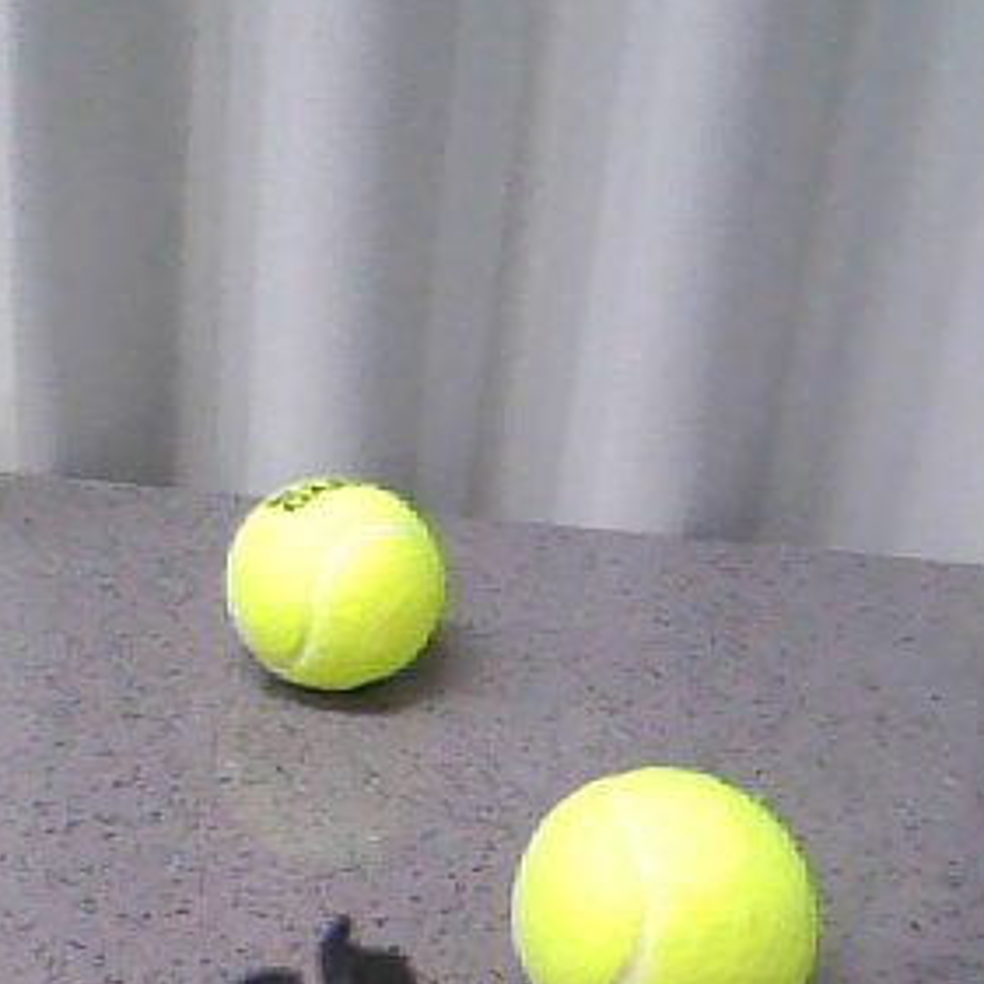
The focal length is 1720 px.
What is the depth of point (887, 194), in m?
0.642
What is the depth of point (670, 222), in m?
0.630
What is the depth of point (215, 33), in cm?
64.1
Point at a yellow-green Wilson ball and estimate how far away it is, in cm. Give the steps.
Position in the image: (667, 905)
Edge pixels: (513, 919), (814, 919)
Span in the image = 814 - 513 = 301 px
Physical span ≈ 6.5 cm
Depth = focal length × physical span / span in the image = 1720 × 6.5 / 301 = 37.1 cm
